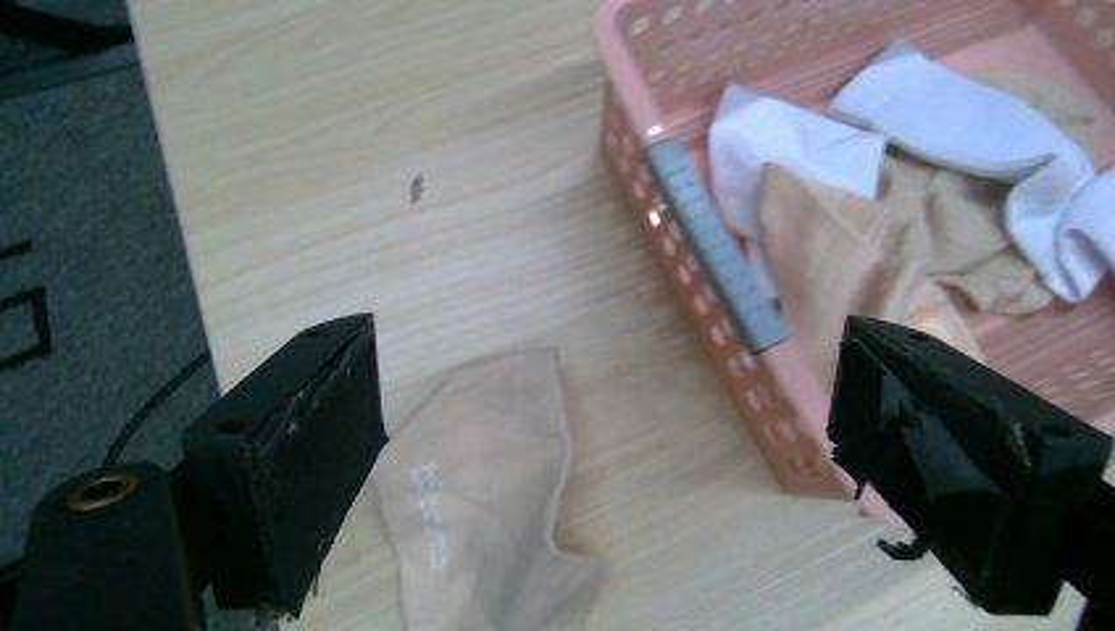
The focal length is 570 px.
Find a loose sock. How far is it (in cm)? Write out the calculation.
Position in the image: (479, 500)
Opposite edges: (387, 525), (564, 485)
Apparent size = sqrt((564 - 387)**2 + (525 - 485)**2) = 181 px
Real size ~ 7.6 cm
Distance = focal length * real size / apparent size = 570 * 7.6 / 181 = 23.9 cm
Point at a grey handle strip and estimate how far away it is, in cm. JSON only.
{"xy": [716, 248], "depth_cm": 18.8}
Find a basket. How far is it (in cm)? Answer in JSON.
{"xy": [685, 282], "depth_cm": 25.3}
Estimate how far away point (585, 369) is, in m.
0.260
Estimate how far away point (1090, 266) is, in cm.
26.5
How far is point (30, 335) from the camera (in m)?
0.898
